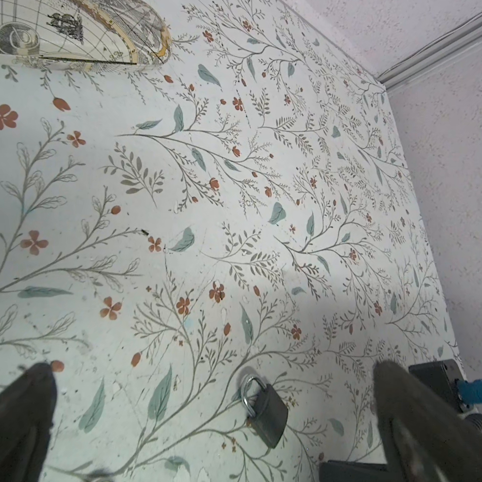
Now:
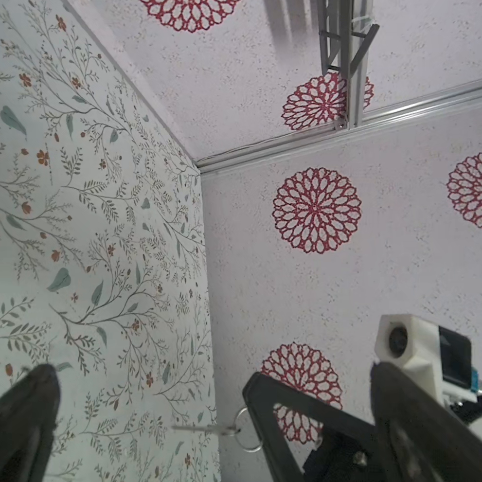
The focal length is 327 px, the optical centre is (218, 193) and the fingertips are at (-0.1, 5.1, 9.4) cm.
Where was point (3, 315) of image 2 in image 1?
[241, 245]
